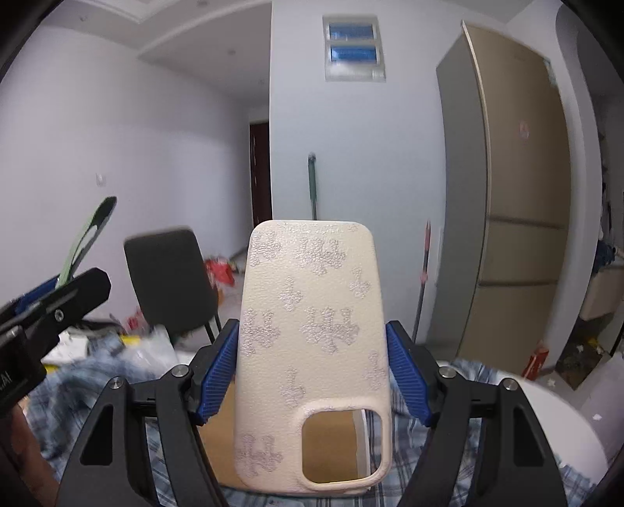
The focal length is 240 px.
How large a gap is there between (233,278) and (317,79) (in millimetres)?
2190

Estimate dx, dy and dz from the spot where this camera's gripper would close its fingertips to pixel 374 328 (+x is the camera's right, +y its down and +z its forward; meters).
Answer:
(0.029, -0.005, -0.023)

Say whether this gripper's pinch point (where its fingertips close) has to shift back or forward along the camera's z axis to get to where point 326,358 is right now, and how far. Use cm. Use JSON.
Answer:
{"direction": "back", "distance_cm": 3.1}

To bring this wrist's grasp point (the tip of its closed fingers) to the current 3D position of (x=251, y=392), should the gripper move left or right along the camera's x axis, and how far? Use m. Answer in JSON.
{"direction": "left", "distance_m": 0.026}

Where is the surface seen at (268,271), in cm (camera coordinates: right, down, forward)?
(-2.1, 0.5, 11.9)

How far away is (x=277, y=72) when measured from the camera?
40.88 inches

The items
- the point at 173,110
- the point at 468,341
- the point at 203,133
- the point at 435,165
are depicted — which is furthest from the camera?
the point at 203,133

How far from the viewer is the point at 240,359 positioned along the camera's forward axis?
3.71 inches

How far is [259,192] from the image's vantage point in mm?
3915

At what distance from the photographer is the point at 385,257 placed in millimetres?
1264

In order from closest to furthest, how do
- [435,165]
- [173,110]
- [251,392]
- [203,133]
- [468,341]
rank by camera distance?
[251,392], [468,341], [435,165], [173,110], [203,133]

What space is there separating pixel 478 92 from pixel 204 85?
9.568 ft

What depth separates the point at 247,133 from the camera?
3.568m

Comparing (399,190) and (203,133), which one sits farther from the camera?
(203,133)

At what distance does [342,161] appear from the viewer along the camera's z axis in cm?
115.7

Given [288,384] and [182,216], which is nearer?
[288,384]

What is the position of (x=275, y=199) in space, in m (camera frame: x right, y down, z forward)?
(-0.195, -0.334, 1.273)

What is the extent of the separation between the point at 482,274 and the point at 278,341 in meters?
0.914

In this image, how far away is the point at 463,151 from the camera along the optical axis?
81.7 cm

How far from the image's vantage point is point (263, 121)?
11.584 ft

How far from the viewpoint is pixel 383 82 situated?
3.202 ft

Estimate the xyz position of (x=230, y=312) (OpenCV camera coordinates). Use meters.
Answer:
(-0.730, 0.473, 2.065)

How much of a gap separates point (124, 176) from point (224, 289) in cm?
148.2

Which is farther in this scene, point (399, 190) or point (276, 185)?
point (276, 185)

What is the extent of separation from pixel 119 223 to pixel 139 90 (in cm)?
117.6

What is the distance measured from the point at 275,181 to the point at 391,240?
2.291 ft

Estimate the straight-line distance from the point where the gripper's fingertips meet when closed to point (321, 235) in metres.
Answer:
0.051
